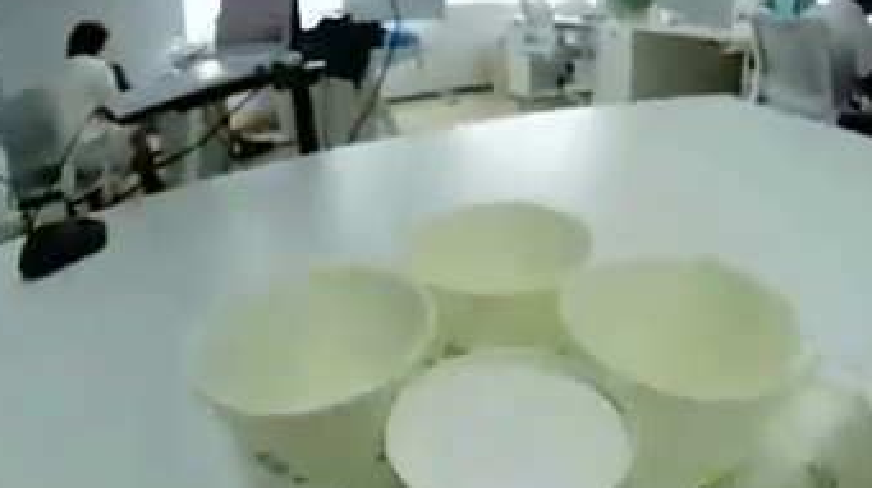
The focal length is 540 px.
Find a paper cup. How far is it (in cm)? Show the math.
Position in the image: (492, 261)
Edges: (415, 279), (566, 274)
Size in pixels = sqrt((566 - 415)**2 + (279 - 274)**2) = 151 px
Physical size ~ 5.0 cm
Distance = focal length * physical size / size in pixels = 540 * 5.0 / 151 = 17.9 cm
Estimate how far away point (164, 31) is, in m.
3.310
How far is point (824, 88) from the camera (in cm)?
185.4
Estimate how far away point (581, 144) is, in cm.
60.7
